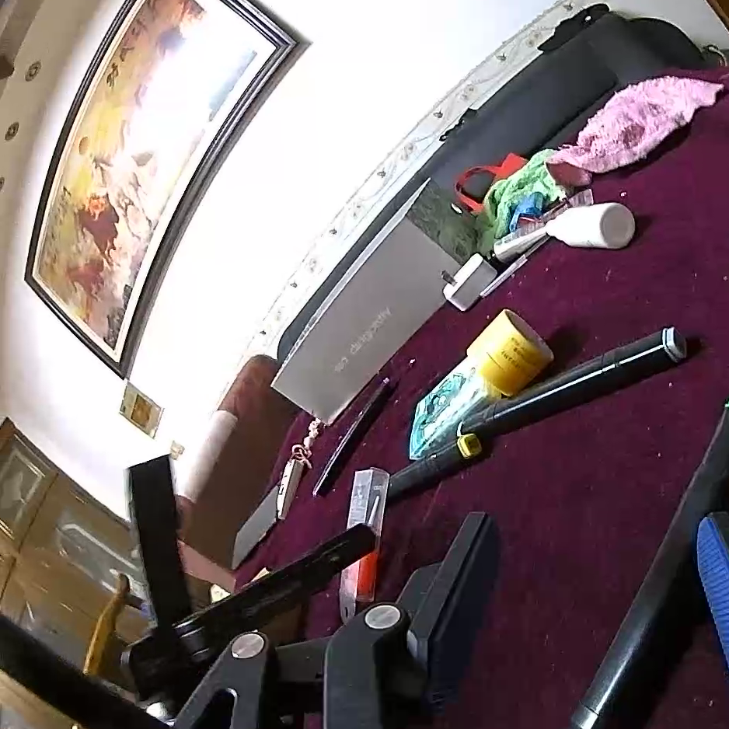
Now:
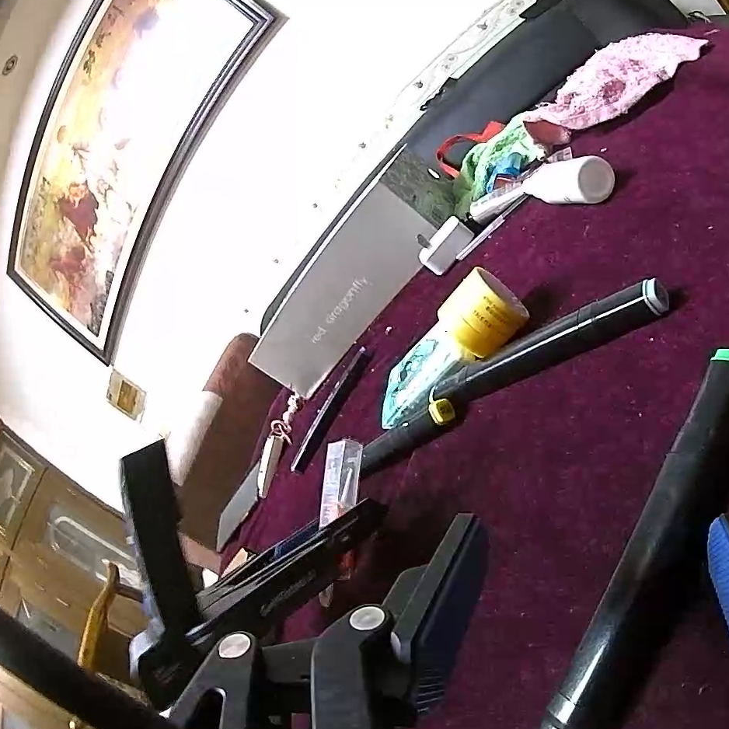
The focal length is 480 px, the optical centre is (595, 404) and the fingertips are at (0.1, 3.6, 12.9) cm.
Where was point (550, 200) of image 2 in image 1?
[572, 243]
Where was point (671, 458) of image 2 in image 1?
[687, 496]
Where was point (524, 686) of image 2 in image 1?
[545, 706]
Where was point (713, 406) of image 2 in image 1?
[726, 449]
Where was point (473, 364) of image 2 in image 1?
[501, 402]
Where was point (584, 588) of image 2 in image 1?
[605, 614]
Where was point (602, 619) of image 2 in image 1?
[624, 637]
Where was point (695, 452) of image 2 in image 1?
[709, 491]
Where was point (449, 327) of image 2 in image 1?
[476, 364]
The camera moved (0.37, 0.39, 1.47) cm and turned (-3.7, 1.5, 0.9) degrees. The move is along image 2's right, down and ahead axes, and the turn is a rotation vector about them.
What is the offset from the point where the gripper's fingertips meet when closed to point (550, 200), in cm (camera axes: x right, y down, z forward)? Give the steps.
In image 1: (572, 243)
Lens distortion: small
With the camera's turn undone = (572, 243) rotated by (3.7, -1.5, -0.9) degrees = (556, 208)
Parallax in y = 208 - 200 = 8 px, too small to triangulate
Depth ≈ 30.1 cm
Right of the camera ≈ -3.0 cm
Down from the camera ≈ -13.8 cm
From the fingertips = (right, down, depth) - fingertips = (-3.0, -13.8, 30.1) - (0.1, 3.6, 12.9) = (-3.1, -17.4, 17.2) cm
Between the fingers? no
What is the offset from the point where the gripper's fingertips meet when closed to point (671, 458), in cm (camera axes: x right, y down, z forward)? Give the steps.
In image 1: (687, 496)
Lens distortion: small
With the camera's turn undone = (687, 496) rotated by (3.7, -1.5, -0.9) degrees = (674, 463)
Parallax in y = 463 - 458 = 5 px, too small to triangulate
Depth ≈ 13.2 cm
Right of the camera = (x - centre x) · depth / focal length = (671 - 595) · 13.2 / 480 = 2.1 cm
Down from the camera = (y - centre y) · depth / focal length = (458 - 404) · 13.2 / 480 = 1.5 cm
From the fingertips = (right, down, depth) - fingertips = (2.1, 1.5, 13.2) - (0.1, 3.6, 12.9) = (2.0, -2.1, 0.3) cm
Between the fingers? no
